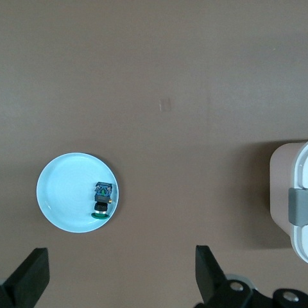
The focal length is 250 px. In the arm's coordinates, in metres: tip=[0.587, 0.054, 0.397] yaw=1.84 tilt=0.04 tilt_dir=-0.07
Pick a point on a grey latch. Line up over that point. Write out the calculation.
Grey latch: pixel (301, 206)
Where the gripper would land: (137, 161)
Gap right in the picture ~ 0.278 m
Gap up in the picture ~ -0.059 m
Picture right, in the arm's axes = (cos(yaw), sin(yaw)) = (cos(1.84), sin(1.84)) = (-0.266, 0.964)
Picture up, in the arm's axes = (-sin(yaw), cos(yaw)) = (-0.964, -0.266)
Move = gap right * picture right + gap up * picture up = 0.278 * (-0.266, 0.964) + (-0.059) * (-0.964, -0.266) = (-0.017, 0.284) m
Goal = tip + move = (0.587, 0.054) + (-0.017, 0.284) = (0.570, 0.338) m
Distance to move = sqrt((-0.017)**2 + 0.284**2) = 0.285 m
Lined up to begin with (within 0.02 m)? 0.285 >= 0.02, so no
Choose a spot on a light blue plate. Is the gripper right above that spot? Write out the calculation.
Light blue plate: pixel (67, 192)
Where the gripper would land: (137, 161)
Gap right in the picture ~ -0.164 m
Gap up in the picture ~ -0.070 m
Picture right, in the arm's axes = (cos(yaw), sin(yaw)) = (cos(1.84), sin(1.84)) = (-0.266, 0.964)
Picture up, in the arm's axes = (-sin(yaw), cos(yaw)) = (-0.964, -0.266)
Move = gap right * picture right + gap up * picture up = -0.164 * (-0.266, 0.964) + (-0.070) * (-0.964, -0.266) = (0.111, -0.139) m
Goal = tip + move = (0.587, 0.054) + (0.111, -0.139) = (0.698, -0.085) m
Distance to move = sqrt(0.111**2 + (-0.139)**2) = 0.178 m
Lined up (within 0.02 m)? 0.178 >= 0.02, so no
